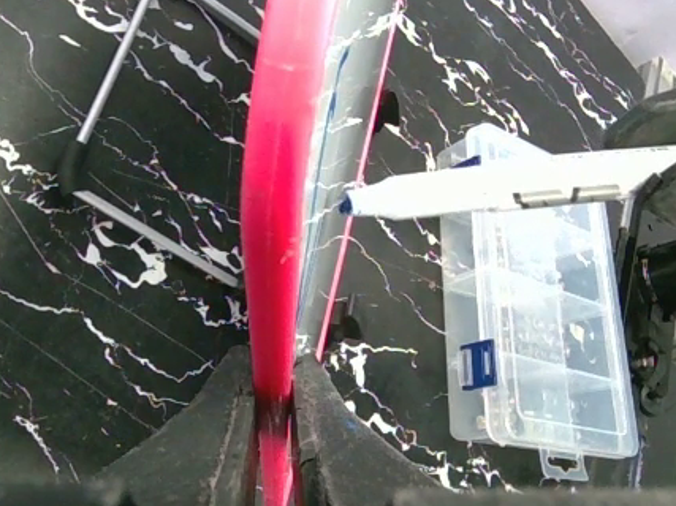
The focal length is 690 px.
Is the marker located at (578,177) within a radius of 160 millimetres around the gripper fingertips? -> Yes
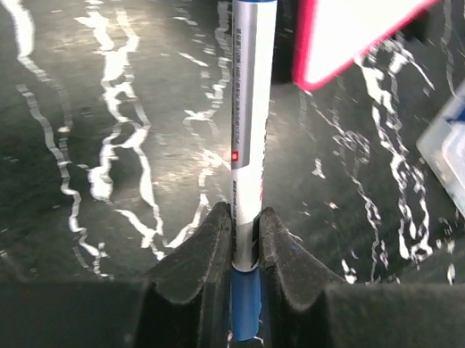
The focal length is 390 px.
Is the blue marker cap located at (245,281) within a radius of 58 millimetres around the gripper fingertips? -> Yes
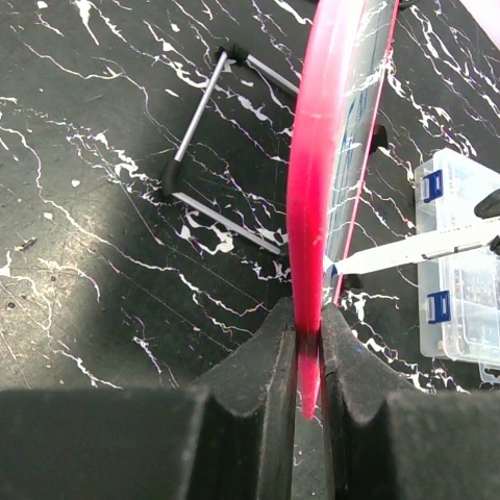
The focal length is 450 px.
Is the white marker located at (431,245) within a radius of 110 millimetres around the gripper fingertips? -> Yes
